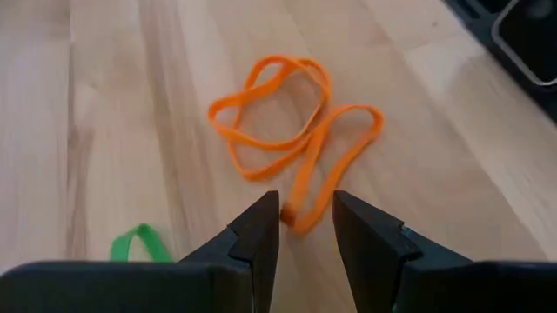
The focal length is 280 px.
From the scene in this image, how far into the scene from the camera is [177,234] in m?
0.122

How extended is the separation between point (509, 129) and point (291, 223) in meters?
0.112

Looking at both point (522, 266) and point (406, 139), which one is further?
point (406, 139)

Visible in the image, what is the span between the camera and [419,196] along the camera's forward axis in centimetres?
12.1

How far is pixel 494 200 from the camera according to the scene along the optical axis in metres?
0.118

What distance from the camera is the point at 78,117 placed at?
15.4 centimetres

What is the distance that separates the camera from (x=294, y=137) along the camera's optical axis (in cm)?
13.7

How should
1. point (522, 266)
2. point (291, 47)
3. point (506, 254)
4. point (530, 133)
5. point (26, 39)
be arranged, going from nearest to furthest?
point (522, 266) → point (506, 254) → point (530, 133) → point (291, 47) → point (26, 39)

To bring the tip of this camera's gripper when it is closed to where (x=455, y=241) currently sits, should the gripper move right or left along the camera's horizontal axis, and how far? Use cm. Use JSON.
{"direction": "right", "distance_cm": 6.0}

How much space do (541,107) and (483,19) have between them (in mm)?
63

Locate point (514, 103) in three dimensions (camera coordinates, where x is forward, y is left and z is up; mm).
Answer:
(138, -116, 27)

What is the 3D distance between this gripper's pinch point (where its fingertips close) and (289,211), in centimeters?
1.5

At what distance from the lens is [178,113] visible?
5.90 inches

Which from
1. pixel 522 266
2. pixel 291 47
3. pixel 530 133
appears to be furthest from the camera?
pixel 291 47

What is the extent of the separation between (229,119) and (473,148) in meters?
0.118

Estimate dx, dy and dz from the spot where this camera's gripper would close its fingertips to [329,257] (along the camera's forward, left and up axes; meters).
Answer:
(0.004, -0.009, -0.021)

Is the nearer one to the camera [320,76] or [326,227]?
[326,227]

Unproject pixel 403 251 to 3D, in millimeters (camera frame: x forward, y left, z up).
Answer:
(61, -27, -20)

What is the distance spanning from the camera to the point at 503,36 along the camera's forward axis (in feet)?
0.459

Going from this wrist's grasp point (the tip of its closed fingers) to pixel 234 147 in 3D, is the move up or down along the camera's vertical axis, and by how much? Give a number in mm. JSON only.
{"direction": "up", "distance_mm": 25}

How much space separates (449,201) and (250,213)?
0.291 feet

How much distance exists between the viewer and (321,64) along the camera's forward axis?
6.19 inches

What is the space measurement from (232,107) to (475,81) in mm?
127

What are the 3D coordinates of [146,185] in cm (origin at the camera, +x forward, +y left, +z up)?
(13.3, 6.4, -1.3)

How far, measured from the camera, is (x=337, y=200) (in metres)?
0.104

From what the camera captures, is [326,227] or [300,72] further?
[300,72]

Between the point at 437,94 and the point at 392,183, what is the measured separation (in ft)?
0.186
